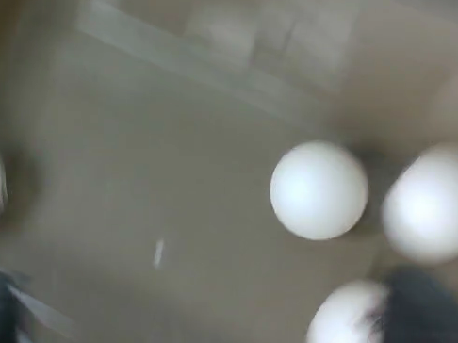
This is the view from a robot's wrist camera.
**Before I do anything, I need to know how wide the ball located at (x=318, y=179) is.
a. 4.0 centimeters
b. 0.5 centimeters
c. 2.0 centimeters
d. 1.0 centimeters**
a

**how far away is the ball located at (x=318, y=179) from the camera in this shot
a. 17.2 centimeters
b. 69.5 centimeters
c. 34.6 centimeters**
c

